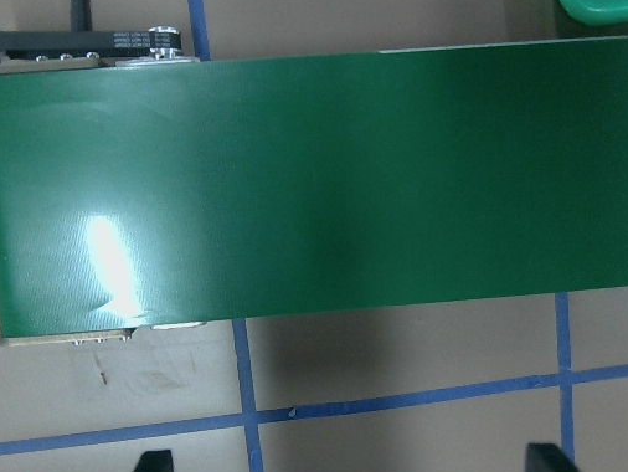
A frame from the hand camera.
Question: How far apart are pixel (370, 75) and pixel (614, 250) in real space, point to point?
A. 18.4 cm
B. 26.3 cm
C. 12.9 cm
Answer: A.

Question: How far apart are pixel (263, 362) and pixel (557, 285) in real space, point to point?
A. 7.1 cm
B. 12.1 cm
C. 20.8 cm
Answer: C.

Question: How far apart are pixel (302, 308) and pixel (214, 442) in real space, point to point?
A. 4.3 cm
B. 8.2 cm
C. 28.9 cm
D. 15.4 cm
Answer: D.

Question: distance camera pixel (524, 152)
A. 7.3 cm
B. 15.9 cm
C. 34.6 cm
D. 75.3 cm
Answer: C.

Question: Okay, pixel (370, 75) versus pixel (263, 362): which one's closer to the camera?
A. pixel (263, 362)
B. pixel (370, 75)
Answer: B.

